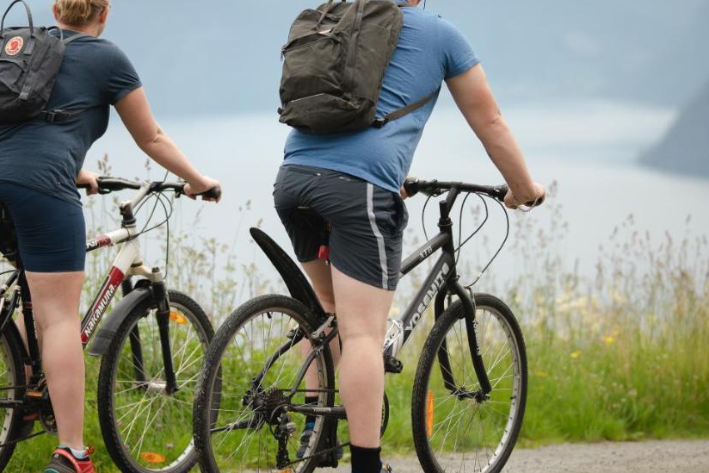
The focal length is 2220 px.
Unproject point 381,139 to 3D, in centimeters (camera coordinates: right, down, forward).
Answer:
(9, -34, 777)

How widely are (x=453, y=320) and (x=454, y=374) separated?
27cm

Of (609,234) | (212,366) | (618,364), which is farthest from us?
(609,234)

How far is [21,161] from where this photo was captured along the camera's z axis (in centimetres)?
787

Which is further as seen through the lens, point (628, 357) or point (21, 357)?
point (628, 357)

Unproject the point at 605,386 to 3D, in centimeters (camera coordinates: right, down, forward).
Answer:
(157, 94, 1398)

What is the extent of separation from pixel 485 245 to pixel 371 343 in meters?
9.85

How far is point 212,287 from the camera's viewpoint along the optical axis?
43.3 feet

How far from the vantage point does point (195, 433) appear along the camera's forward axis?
7724mm

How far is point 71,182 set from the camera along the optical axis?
8121 mm

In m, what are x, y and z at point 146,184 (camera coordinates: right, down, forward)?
(-0.87, -0.22, 9.29)

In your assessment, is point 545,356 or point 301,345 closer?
point 301,345

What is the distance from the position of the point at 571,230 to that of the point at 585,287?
674 millimetres

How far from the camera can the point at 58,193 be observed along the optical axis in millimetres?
7988

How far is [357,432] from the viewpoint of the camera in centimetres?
802

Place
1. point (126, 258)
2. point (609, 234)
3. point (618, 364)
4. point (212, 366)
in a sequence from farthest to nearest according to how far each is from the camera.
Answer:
point (609, 234) > point (618, 364) > point (126, 258) > point (212, 366)

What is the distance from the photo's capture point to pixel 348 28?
7.63m

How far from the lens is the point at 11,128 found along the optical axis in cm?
800

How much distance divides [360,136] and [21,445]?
2.81m

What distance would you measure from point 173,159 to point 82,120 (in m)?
0.56

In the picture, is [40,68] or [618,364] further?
[618,364]

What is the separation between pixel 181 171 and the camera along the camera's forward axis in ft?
28.5

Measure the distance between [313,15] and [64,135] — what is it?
1011 millimetres
